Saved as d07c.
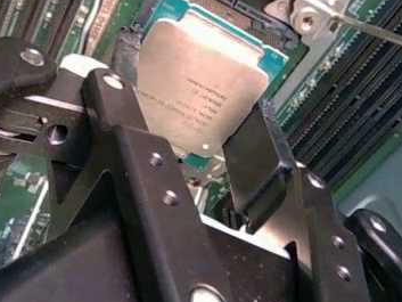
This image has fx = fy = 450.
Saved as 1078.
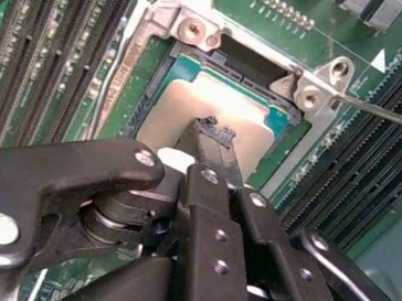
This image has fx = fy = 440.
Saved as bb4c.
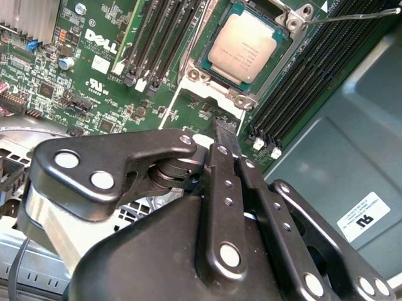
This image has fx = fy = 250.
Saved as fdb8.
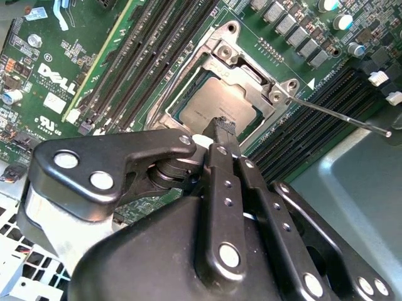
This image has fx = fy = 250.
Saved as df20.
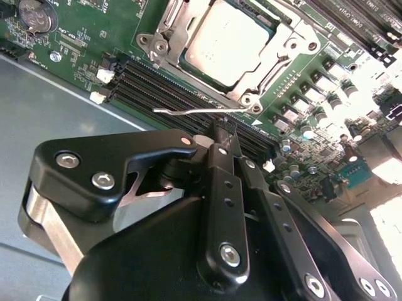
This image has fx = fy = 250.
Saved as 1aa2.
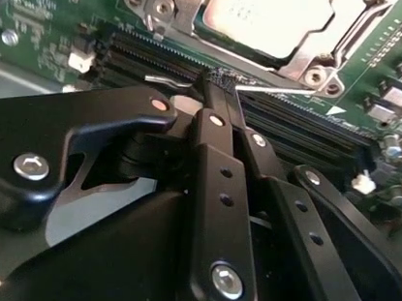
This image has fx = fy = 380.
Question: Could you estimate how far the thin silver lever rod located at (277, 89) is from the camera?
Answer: The camera is 0.173 m from the thin silver lever rod located at (277, 89).

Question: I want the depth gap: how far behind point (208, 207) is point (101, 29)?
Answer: by 0.084 m

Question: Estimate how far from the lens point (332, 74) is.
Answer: The camera is 0.159 m from point (332, 74).

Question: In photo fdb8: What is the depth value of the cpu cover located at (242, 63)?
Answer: Somewhere near 0.160 m.

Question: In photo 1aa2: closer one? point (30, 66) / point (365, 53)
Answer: Point (365, 53) is nearer the lens.

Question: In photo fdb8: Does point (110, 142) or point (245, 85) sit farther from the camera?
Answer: That's point (245, 85).

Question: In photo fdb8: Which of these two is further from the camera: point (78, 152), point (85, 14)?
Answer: It's point (85, 14).

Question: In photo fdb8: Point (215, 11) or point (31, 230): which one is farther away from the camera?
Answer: Point (215, 11) is farther.

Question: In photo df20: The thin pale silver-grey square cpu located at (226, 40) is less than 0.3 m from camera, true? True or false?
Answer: true

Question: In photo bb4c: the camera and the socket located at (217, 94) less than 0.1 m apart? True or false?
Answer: false

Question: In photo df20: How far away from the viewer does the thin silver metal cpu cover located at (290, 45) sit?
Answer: It's roughly 0.152 m from the lens.

